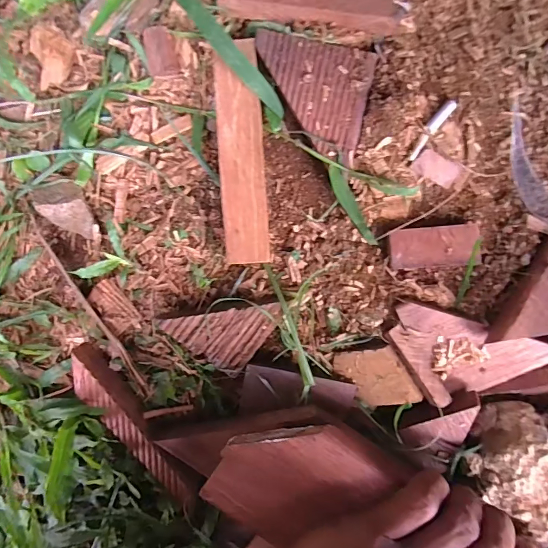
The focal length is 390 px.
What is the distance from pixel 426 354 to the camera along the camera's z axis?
0.293 m

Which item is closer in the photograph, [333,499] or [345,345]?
[333,499]

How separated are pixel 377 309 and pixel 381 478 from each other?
0.117 m

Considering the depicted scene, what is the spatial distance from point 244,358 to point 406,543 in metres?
0.148

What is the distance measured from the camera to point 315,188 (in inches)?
12.26

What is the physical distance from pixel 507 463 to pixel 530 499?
0.096 ft

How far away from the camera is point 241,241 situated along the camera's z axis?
0.277 metres

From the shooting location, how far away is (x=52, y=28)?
292 mm

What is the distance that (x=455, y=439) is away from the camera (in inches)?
11.26

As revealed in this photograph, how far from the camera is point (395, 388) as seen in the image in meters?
0.290

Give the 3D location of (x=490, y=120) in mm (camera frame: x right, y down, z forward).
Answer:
(170, -121, 307)

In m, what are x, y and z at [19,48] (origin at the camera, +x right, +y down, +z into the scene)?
(-0.194, -0.172, 0.297)

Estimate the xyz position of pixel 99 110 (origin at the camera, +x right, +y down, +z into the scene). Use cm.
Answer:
(-13.2, -12.3, 29.4)

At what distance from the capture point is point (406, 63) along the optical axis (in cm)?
29.3

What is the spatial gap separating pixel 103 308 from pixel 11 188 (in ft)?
0.392

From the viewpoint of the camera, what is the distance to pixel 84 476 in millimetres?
290

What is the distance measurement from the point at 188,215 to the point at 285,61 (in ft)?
0.436

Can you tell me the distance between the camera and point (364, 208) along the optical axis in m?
0.305

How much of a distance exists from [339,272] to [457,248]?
0.088 meters

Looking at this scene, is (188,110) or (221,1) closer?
(221,1)
